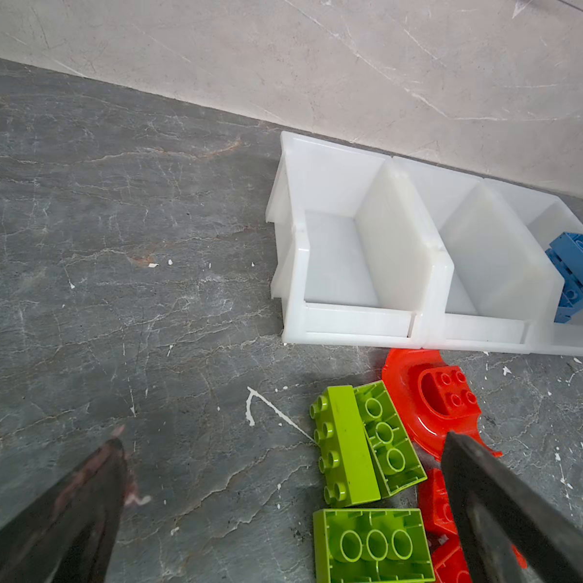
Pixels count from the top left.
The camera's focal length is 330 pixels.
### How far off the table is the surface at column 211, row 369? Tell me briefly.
It's 0.0 inches up.

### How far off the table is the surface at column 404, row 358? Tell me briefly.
Its height is 0.7 inches.

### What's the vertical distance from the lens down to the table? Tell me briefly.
It's 9.1 inches up.

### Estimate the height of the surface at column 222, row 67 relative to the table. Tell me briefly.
It's 1.5 inches up.

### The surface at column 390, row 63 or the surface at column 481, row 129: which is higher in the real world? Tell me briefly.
The surface at column 390, row 63 is higher.

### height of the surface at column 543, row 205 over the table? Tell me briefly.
It's 2.6 inches up.

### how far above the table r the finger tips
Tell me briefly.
The tips are 5.1 inches up.

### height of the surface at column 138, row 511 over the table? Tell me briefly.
It's 0.0 inches up.

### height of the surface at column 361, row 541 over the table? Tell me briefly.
It's 1.0 inches up.

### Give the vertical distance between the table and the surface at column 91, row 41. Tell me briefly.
It's 1.0 inches up.

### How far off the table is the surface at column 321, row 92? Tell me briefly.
It's 1.6 inches up.

